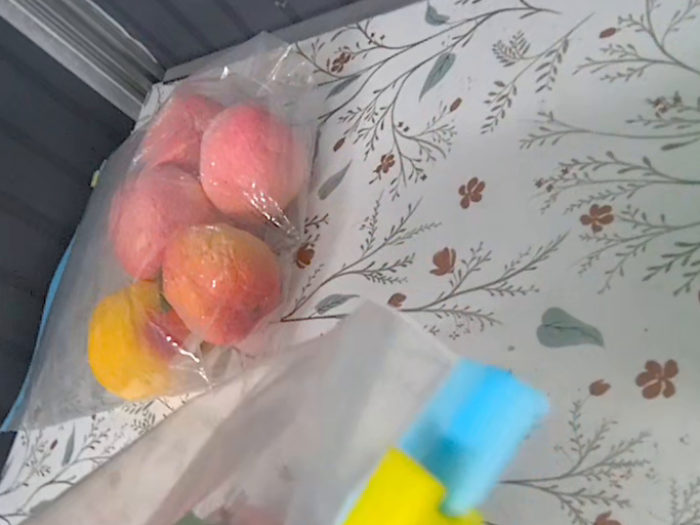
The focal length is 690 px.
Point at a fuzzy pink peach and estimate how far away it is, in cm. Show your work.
Pixel: (158, 204)
Edge pixels: (114, 251), (197, 179)
Span in pixels = √((197 - 114)² + (251 - 179)²) = 110 px
Real span ≈ 6.9 cm
Depth = focal length · real span / span in pixels = 690 · 6.9 / 110 = 43.3 cm
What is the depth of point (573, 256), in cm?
32.5
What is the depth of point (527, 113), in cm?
37.3
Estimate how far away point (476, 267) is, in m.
0.358
